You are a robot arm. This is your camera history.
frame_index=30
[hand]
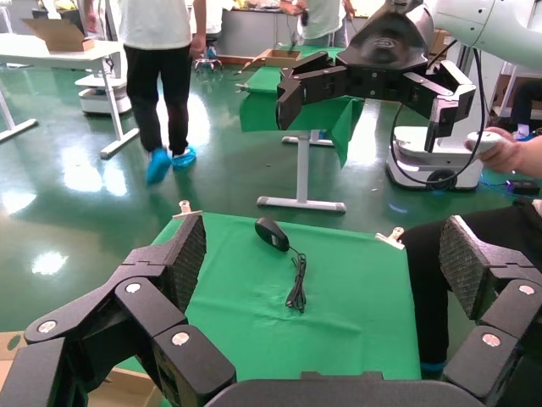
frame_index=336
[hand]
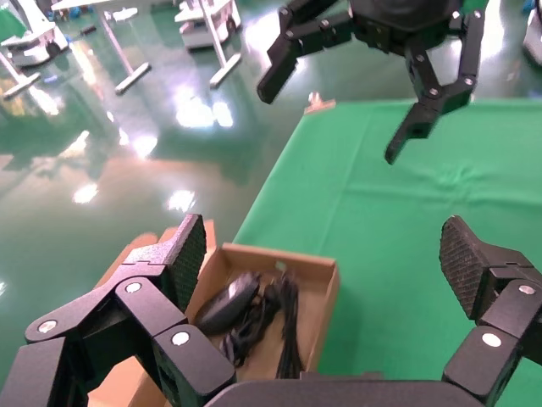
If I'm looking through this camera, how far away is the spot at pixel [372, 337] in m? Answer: 0.44
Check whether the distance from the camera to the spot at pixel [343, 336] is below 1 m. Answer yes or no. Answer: Yes.
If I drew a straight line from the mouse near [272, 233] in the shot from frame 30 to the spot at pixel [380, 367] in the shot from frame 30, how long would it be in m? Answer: 0.36
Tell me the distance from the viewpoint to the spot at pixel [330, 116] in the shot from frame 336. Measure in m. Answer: 0.81
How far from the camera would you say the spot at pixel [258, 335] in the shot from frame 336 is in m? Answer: 0.48
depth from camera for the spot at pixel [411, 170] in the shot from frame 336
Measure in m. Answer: 0.62
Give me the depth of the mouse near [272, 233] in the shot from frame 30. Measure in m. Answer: 0.83
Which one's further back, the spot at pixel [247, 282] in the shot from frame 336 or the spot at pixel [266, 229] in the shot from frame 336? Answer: spot at pixel [266, 229] in the shot from frame 336
